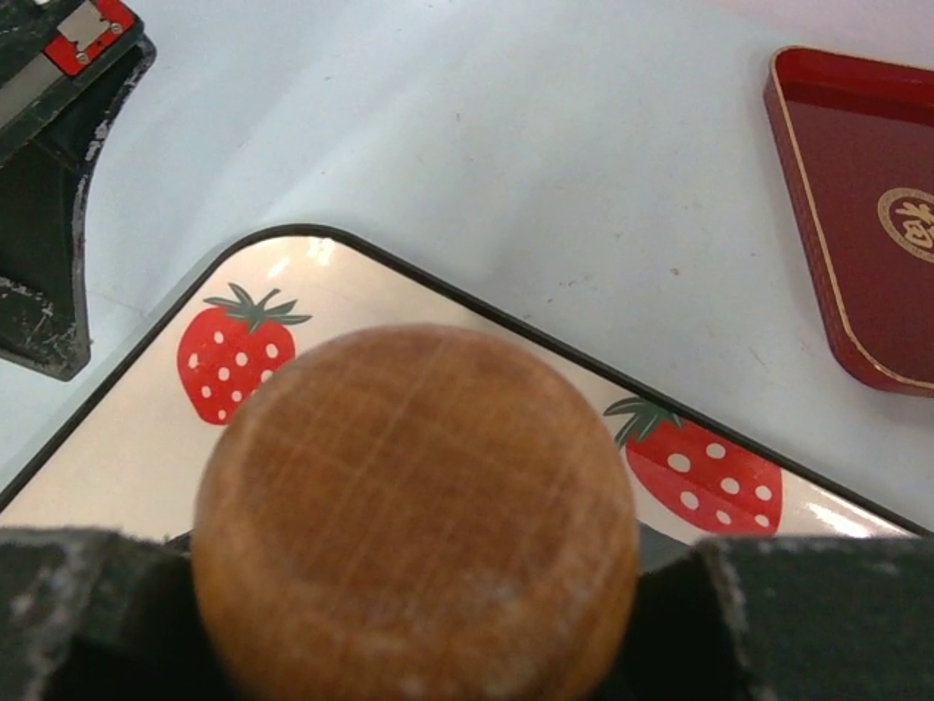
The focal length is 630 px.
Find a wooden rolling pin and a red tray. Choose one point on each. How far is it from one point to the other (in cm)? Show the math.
Wooden rolling pin: at (414, 529), depth ~ 5.9 cm
Red tray: at (908, 143), depth ~ 39.2 cm
Offset in the image plane ~ 33.6 cm
Depth offset = 39.2 - 5.9 = 33.3 cm
Distance = sqrt(offset in the image plane**2 + depth offset**2) = sqrt(33.6**2 + 33.3**2) = 47.3 cm
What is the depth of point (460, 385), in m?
0.070
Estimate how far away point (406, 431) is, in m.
0.066
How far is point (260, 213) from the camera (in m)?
0.302
